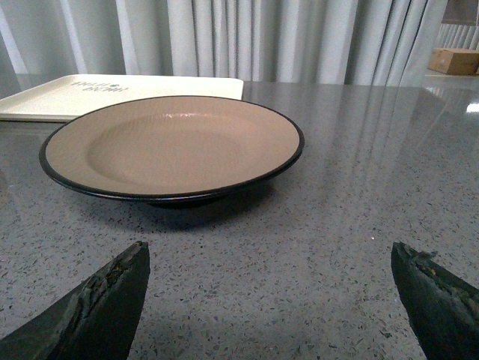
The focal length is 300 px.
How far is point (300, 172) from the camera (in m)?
0.308
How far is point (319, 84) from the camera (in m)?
0.679
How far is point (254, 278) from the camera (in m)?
0.185
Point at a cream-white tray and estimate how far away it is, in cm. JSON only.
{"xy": [69, 97], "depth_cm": 54.4}
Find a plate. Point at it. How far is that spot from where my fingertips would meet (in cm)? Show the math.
Where the fingertips would meet: pixel (263, 250), depth ≈ 10.0 cm
Plate: pixel (165, 150), depth ≈ 30.0 cm
Forward = object depth - fingertip depth = 30.0 - 10.0 = 20.0 cm
Right of the fingertips ≈ -8.2 cm
Down from the fingertips ≈ -5.6 cm
Total distance = √(forward² + right² + down²) = √(20.0² + (-8.2)² + (-5.6)²) = 22.3 cm
